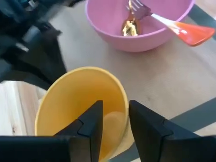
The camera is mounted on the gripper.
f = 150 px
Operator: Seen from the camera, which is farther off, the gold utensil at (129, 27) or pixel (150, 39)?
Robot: The gold utensil at (129, 27)
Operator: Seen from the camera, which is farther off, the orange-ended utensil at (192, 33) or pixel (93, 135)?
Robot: The orange-ended utensil at (192, 33)
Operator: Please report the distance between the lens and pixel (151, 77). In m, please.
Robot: Approximately 0.227 m
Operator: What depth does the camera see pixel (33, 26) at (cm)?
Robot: Approximately 14.4 cm
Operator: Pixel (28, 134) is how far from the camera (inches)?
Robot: Approximately 9.4 in
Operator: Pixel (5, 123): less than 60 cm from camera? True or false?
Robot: True
